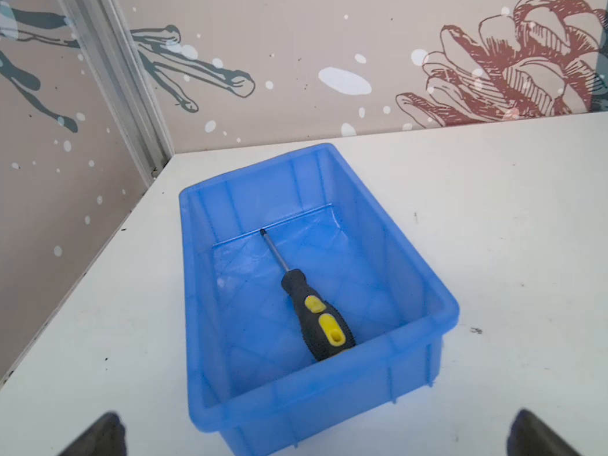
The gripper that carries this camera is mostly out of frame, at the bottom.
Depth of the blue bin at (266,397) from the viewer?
approximately 17.1 cm
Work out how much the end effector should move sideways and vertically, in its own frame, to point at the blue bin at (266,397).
left: 1.9 cm; down: 6.0 cm
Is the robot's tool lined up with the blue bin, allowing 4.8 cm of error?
no
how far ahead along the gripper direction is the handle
approximately 11.2 cm
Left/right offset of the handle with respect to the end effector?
right: 0.9 cm
